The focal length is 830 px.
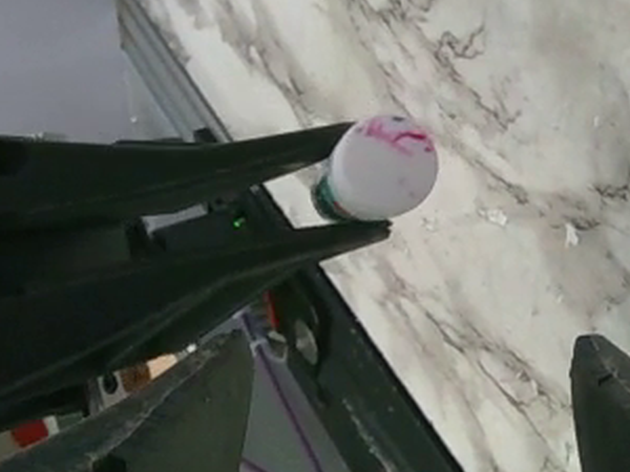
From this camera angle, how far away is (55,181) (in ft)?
0.59

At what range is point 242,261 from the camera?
0.19 metres

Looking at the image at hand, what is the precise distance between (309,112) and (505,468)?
0.21 m

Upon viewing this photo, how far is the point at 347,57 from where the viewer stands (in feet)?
1.25

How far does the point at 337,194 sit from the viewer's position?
0.550 ft

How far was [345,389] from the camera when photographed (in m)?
0.51

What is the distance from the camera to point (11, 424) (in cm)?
20.3

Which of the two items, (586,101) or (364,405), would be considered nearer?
(586,101)

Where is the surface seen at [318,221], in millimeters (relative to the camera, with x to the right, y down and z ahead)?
(3, -8, 479)

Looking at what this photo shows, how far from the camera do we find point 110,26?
2.492 ft

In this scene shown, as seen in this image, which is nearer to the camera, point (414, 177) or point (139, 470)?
point (139, 470)

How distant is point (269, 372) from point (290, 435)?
5.4 centimetres

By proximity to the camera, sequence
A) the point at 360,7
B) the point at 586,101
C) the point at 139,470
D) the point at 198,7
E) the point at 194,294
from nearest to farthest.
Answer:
the point at 139,470 < the point at 194,294 < the point at 586,101 < the point at 360,7 < the point at 198,7

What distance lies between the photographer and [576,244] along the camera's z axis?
0.877 ft

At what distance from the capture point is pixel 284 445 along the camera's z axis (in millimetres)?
686

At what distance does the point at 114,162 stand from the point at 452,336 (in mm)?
220

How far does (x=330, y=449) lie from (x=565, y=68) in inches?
15.68

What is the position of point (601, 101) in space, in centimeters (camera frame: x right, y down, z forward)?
(8.5, -4.0, 23.5)

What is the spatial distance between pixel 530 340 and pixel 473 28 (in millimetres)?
120

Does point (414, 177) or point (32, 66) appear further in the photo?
point (32, 66)

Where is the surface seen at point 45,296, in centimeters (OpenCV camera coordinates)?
(-5.3, 1.2, 17.5)

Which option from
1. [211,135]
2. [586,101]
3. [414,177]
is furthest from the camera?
[211,135]

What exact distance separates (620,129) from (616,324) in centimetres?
6.7
